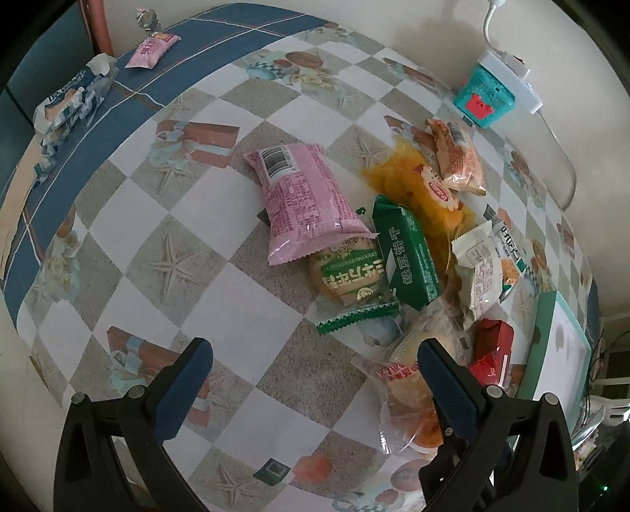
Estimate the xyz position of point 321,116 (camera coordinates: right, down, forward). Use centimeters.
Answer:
(0.8, -15.2, 20.4)

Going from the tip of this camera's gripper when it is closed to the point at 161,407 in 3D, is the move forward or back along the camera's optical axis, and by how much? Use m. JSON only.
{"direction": "back", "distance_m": 0.074}

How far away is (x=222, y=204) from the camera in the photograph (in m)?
0.169

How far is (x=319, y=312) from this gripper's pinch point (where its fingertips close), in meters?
0.038

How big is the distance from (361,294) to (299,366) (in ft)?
0.212

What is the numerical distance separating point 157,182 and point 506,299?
14.38 inches

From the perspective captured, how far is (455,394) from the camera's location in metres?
0.068

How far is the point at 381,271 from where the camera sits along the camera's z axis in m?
0.162

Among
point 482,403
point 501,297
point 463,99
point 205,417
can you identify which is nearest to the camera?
point 482,403

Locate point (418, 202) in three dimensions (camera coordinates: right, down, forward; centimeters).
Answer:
(7.9, -5.1, 16.6)

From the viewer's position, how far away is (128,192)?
15.5cm

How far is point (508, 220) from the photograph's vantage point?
231mm

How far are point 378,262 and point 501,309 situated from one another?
16.9 cm

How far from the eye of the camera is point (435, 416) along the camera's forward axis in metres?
0.119

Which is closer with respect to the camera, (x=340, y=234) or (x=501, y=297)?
(x=340, y=234)

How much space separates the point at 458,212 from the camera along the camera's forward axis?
0.162m

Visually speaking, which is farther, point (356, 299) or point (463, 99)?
point (463, 99)

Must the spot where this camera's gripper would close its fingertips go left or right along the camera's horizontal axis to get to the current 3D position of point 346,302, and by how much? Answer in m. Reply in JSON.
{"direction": "right", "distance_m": 0.021}

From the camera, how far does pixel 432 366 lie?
88mm

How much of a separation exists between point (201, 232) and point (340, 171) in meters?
0.124

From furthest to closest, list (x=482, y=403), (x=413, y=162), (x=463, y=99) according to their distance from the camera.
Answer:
(x=463, y=99), (x=413, y=162), (x=482, y=403)

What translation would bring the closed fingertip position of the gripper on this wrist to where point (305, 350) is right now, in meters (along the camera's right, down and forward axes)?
(-0.005, 0.020, 0.030)

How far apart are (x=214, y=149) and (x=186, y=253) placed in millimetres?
94

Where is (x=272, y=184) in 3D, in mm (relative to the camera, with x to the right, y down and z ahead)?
(-26, -54, 143)

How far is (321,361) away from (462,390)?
0.356 feet

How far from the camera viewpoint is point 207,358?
0.317 ft

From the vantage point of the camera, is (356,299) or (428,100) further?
(428,100)
